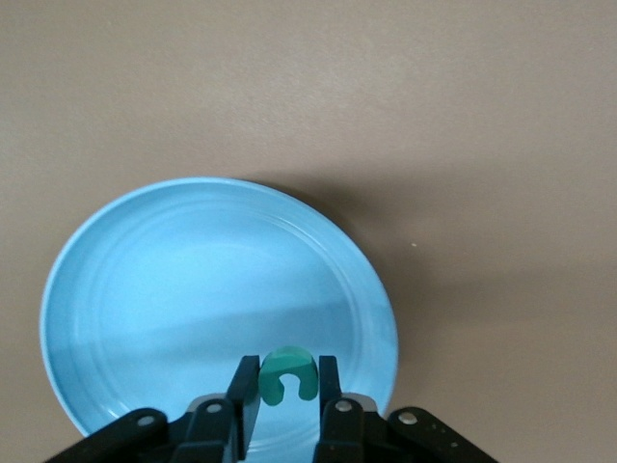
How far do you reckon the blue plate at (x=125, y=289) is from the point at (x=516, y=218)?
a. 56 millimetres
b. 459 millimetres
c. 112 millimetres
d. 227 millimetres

d. 227 millimetres

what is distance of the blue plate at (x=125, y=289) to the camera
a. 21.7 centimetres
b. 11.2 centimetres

a. 21.7 centimetres

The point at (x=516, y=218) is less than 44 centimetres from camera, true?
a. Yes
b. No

a. Yes

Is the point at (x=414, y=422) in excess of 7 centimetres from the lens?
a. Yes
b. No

a. Yes

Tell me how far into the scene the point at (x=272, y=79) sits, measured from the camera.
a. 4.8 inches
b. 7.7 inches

b. 7.7 inches

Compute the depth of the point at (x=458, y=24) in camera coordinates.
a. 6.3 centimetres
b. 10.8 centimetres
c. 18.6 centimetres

c. 18.6 centimetres

